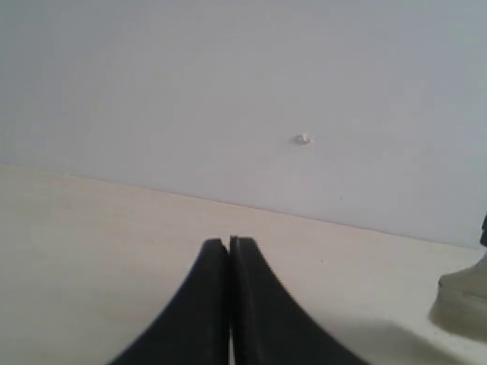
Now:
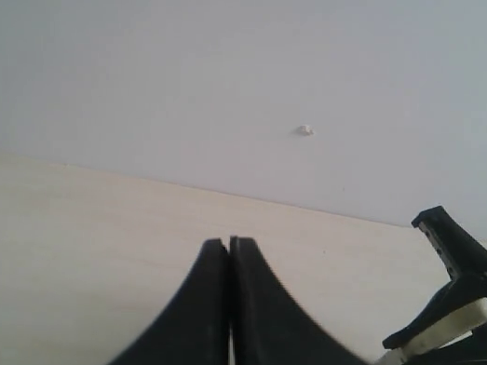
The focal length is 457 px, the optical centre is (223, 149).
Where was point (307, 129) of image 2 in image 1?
[304, 138]
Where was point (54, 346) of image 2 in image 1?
[53, 356]
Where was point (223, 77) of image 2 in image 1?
[221, 86]
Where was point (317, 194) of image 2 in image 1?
[314, 202]
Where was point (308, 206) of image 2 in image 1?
[306, 214]
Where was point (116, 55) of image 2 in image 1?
[115, 64]
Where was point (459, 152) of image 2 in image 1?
[455, 160]
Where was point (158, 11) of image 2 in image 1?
[157, 21]
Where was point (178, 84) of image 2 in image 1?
[176, 93]
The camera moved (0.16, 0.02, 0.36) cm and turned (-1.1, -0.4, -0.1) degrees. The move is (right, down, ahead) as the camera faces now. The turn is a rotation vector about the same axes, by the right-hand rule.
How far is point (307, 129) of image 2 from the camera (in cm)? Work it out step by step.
Same point in image 1: (304, 138)
Lens distortion: small
Without the rotation = (304, 138) rotated by (1.1, 0.4, 0.1) degrees = (307, 129)
Shift in x = 307 - 307 = 0 px, too small to triangulate
Depth ≈ 66.3 cm
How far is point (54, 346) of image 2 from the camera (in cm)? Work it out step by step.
Same point in image 1: (53, 356)
Lens distortion: small
Without the rotation = (53, 356) rotated by (1.1, 0.4, 0.1) degrees = (58, 345)
Shift in x = 58 - 54 = 4 px, too small to triangulate
Depth ≈ 37.2 cm
